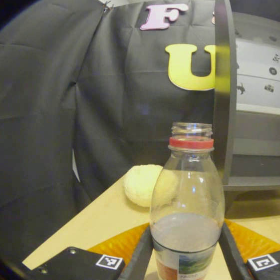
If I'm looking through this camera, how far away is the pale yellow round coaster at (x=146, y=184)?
I'd say 43.6 centimetres.
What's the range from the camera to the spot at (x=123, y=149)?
Looks like 81.4 centimetres.
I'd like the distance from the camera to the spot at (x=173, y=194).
It's 10.3 centimetres away.
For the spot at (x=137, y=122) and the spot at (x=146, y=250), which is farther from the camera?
The spot at (x=137, y=122) is deeper.
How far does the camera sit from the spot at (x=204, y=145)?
Approximately 10.0 centimetres.
